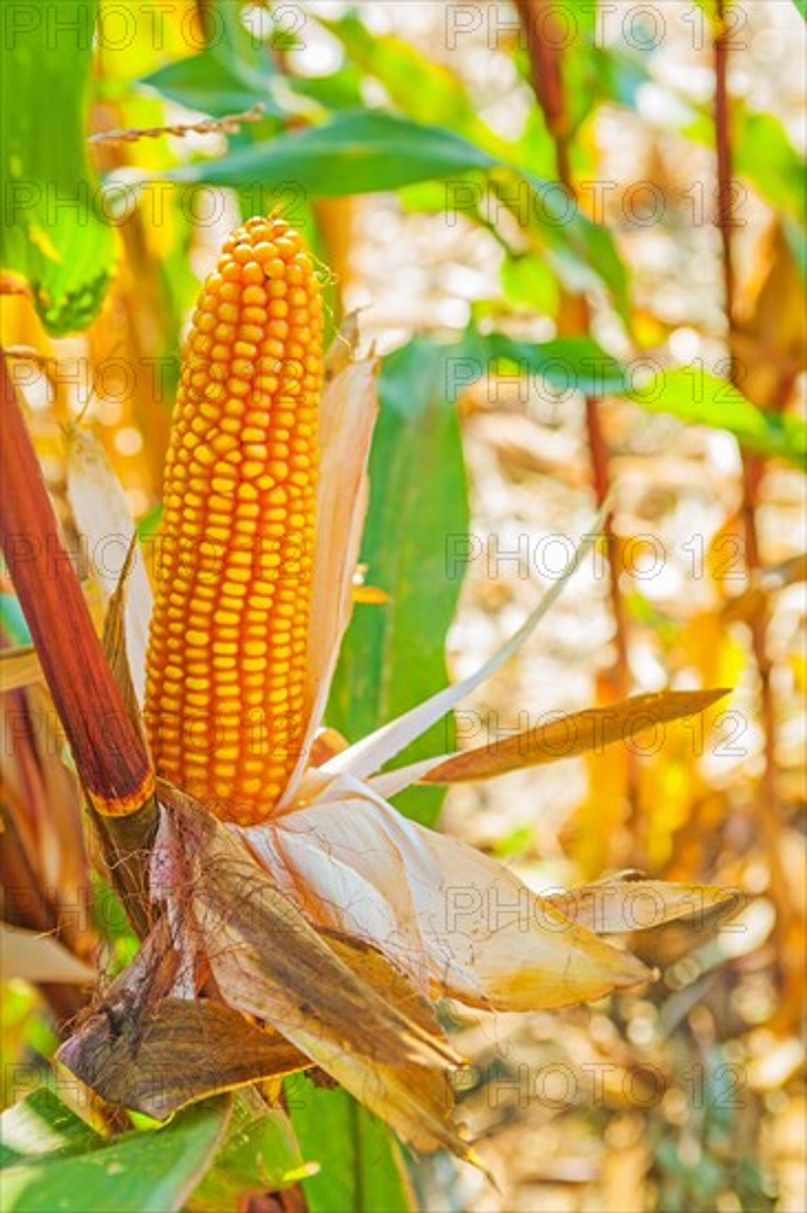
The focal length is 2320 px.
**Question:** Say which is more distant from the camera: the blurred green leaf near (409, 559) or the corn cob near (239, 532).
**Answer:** The blurred green leaf.

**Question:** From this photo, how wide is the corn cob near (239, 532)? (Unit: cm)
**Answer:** Approximately 4.2 centimetres.

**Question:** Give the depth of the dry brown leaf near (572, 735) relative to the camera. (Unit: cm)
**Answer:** Approximately 70.1 centimetres.

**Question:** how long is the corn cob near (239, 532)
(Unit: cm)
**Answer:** Approximately 17.3 centimetres.

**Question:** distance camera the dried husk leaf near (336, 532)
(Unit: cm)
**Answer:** Approximately 73.3 centimetres.

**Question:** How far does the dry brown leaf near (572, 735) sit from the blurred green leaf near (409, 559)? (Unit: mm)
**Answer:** Approximately 231 millimetres.

